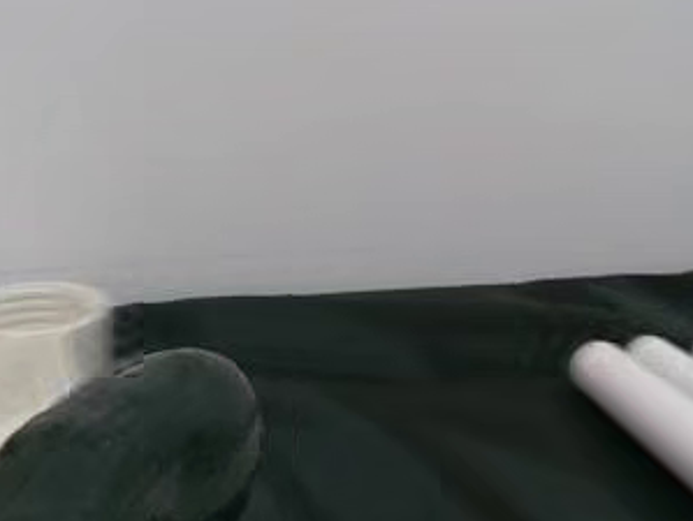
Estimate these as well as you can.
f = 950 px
> Which has more distance from the camera: pixel (569, 54) or pixel (22, 299)?
pixel (569, 54)
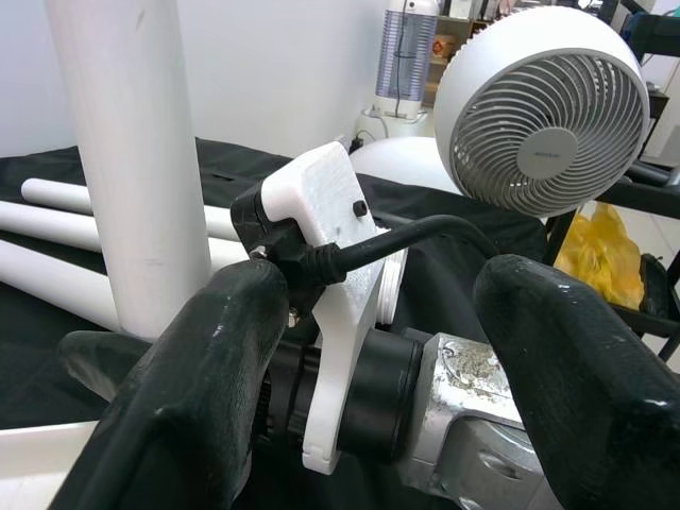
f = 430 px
> Which has more distance from the camera: pixel (516, 403) or pixel (353, 374)?
pixel (353, 374)
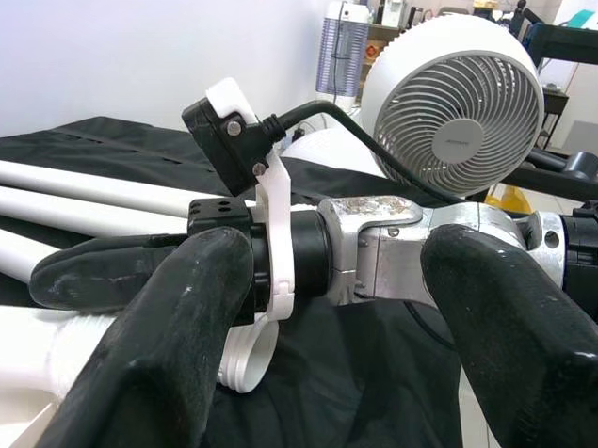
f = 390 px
> Which has more distance from the camera: pixel (584, 208) or pixel (288, 391)?
pixel (288, 391)
